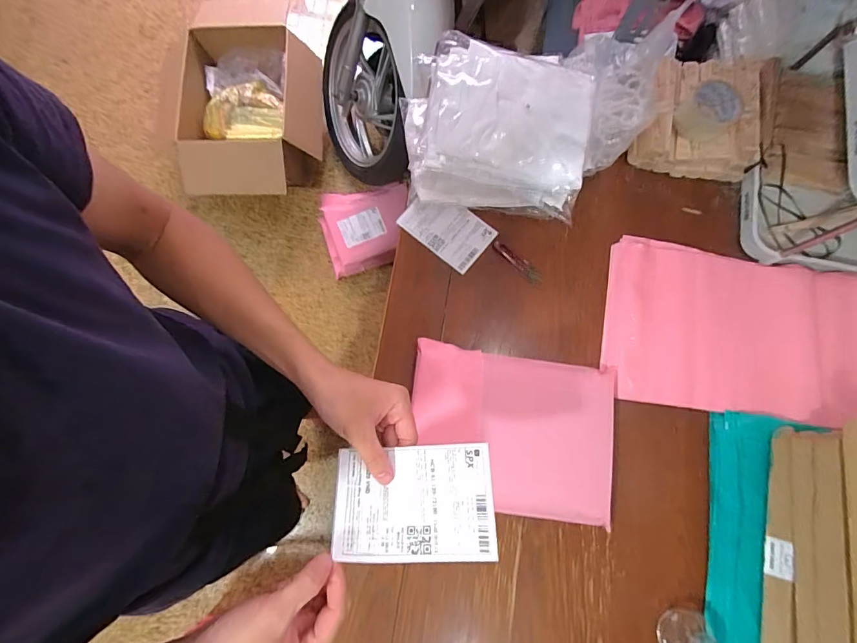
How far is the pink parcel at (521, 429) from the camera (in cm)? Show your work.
Edge pixels: (417, 434), (613, 434)
Actual size ≈ 29.9 cm
Apparent size = 613 - 417 = 196 px
Focal length ≈ 410 px
Depth = focal length · actual size / apparent size = 410 · 29.9 / 196 = 62.5 cm
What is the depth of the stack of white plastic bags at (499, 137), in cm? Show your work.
Edge pixels: (407, 108), (589, 135)
Actual size ≈ 31.2 cm
Apparent size = √((589 - 407)² + (135 - 108)²) = 184 px
Depth = focal length · actual size / apparent size = 410 · 31.2 / 184 = 69.5 cm
